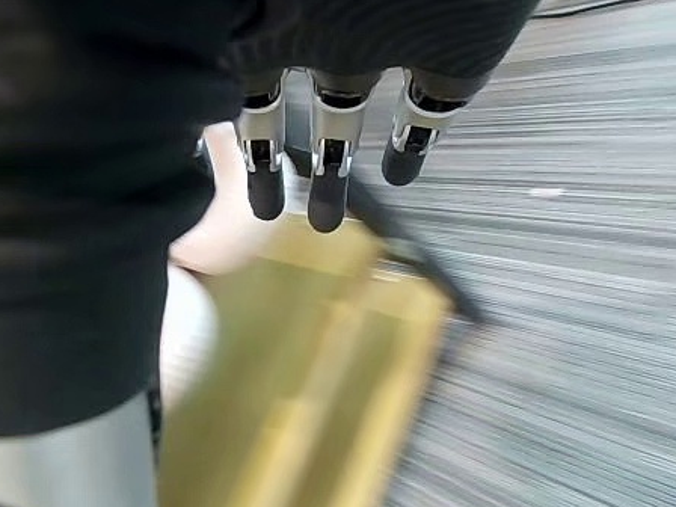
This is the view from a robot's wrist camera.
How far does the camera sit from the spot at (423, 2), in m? 0.067 m.
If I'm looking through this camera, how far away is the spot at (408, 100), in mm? 120 mm.
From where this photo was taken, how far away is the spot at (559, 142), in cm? 68.8 cm.
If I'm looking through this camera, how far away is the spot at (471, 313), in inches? 24.2 in.
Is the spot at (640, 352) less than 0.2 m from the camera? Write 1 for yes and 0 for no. 0
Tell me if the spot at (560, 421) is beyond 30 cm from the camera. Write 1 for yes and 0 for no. 1
